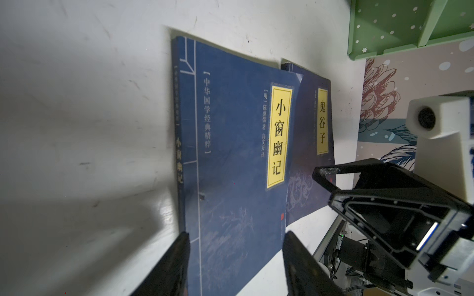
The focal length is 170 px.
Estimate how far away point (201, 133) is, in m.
0.104
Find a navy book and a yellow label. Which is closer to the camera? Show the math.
Navy book: at (236, 96), depth ≈ 12.1 cm
Yellow label: at (282, 94), depth ≈ 15.9 cm
Compare the depths: 12.1 < 15.9
Answer: navy book
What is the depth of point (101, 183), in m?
0.076
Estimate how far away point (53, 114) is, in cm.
6.3
